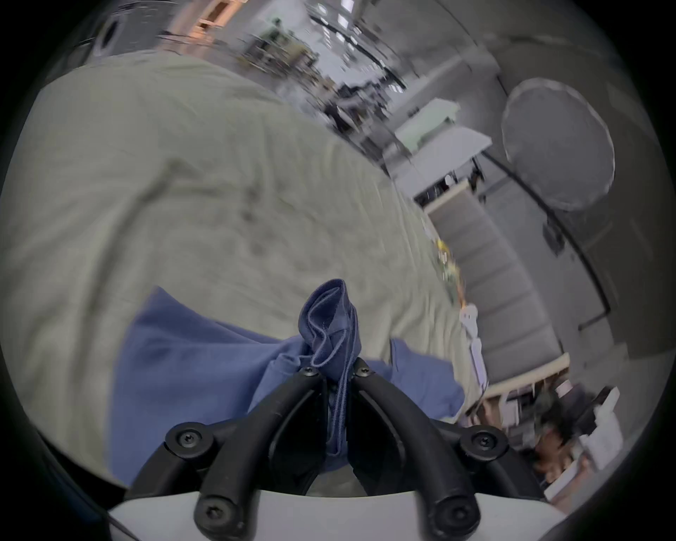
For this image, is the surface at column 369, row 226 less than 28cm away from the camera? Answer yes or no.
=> no
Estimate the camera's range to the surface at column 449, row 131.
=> 263.7cm
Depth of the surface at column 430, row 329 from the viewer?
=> 42.7cm
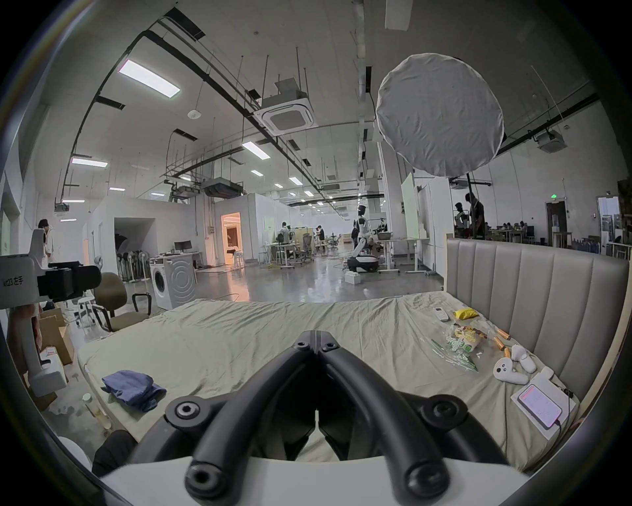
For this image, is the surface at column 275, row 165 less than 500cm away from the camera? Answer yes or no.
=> no
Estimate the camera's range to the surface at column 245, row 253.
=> 740.9cm
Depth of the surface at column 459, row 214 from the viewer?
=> 378.8cm
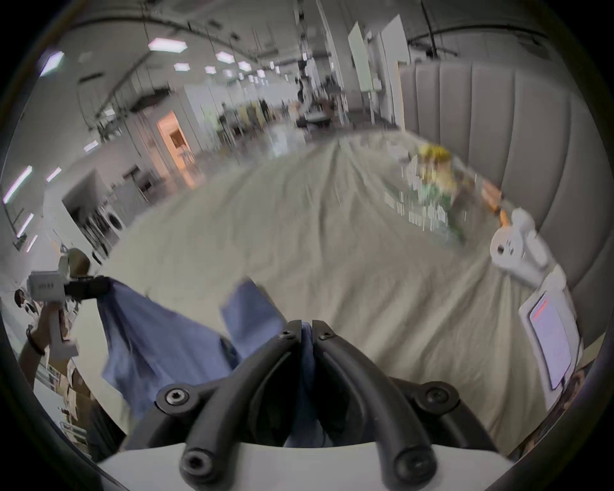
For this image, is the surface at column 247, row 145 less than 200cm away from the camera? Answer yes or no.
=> no
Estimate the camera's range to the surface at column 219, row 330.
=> 25.2cm
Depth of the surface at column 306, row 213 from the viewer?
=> 40.2cm
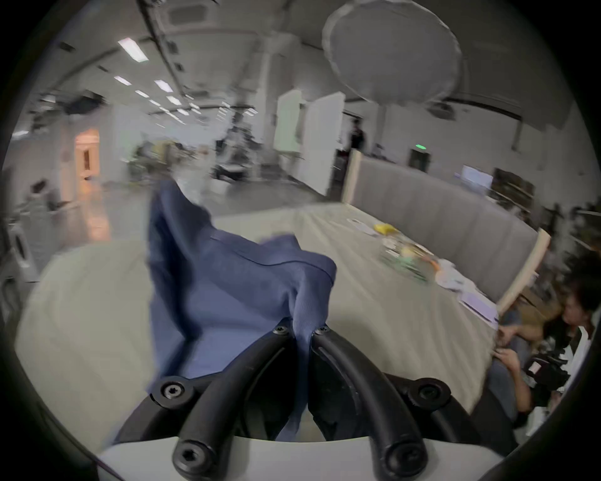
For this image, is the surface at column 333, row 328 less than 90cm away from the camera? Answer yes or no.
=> yes
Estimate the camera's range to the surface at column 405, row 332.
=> 36.6cm
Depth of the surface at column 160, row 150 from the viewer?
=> 390.6cm
